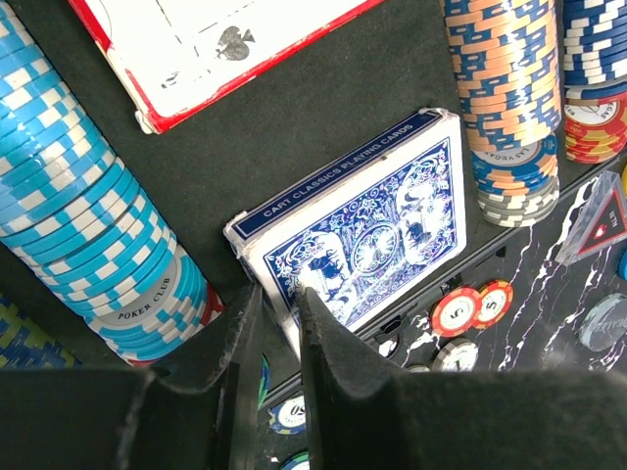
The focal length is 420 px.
pixel x=32, y=214 range from camera: 100 mm
farther target (pixel x=451, y=208, pixel x=128, y=317): pixel x=451, y=208
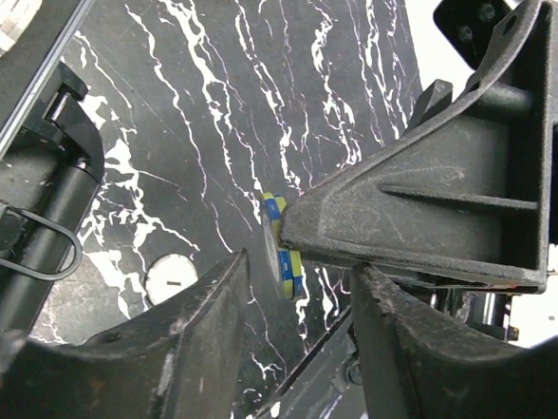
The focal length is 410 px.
pixel x=213, y=28 range from camera: 326 mm
farther target (pixel x=256, y=196, pixel x=399, y=354): pixel x=256, y=196
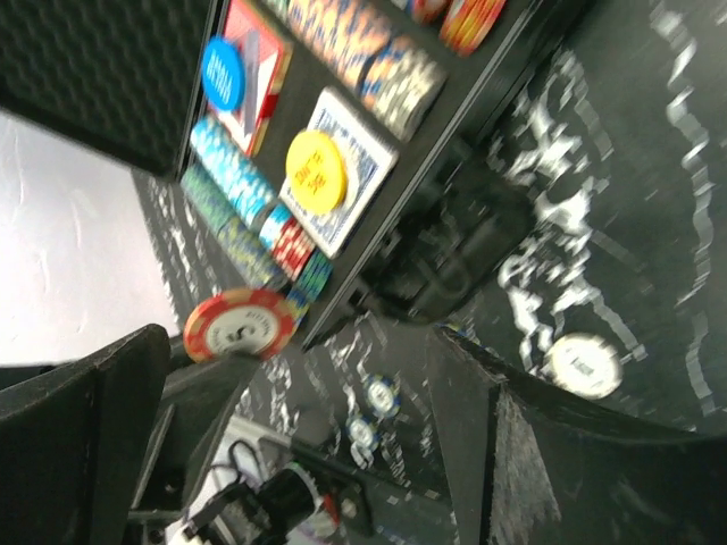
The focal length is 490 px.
pixel x=694, y=199 range from camera: 242 mm
farther target (pixel x=13, y=443, pixel x=272, y=176): pixel x=272, y=176
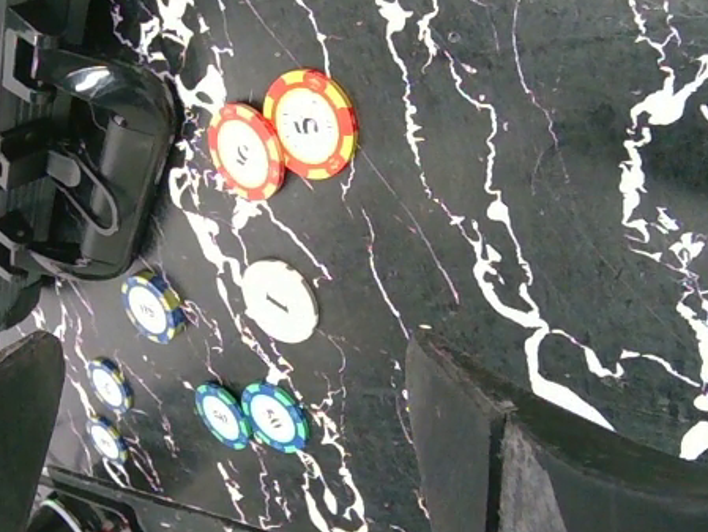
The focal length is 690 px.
pixel x=540, y=183 range from camera: 213 mm
